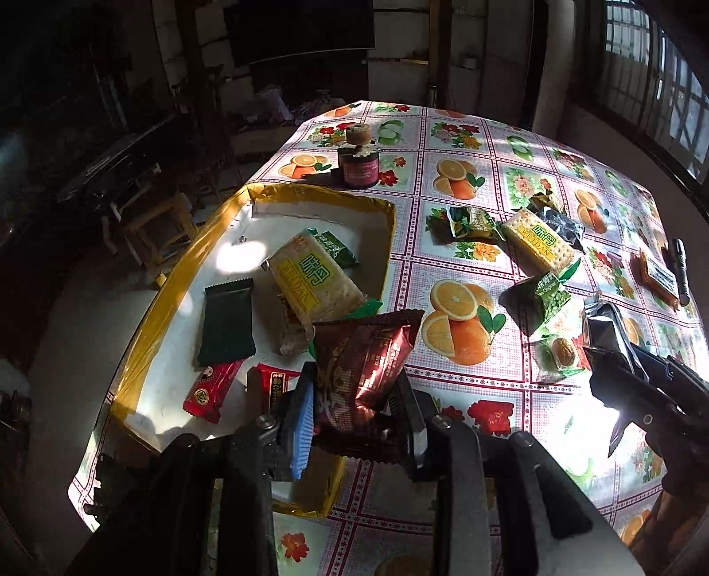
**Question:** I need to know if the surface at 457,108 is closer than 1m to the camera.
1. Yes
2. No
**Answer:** 2

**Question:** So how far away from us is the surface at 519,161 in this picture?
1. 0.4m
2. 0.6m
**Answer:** 1

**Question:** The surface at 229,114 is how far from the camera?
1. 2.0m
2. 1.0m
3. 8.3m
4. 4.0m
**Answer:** 1

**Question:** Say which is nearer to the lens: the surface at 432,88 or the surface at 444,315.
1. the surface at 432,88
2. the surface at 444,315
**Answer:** 2

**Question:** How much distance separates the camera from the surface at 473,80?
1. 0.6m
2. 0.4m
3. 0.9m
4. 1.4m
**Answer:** 4

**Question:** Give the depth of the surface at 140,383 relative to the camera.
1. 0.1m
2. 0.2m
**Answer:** 2

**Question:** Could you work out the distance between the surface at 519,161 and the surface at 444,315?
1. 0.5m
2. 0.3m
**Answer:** 2

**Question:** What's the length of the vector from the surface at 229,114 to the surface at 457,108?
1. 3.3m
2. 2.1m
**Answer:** 2

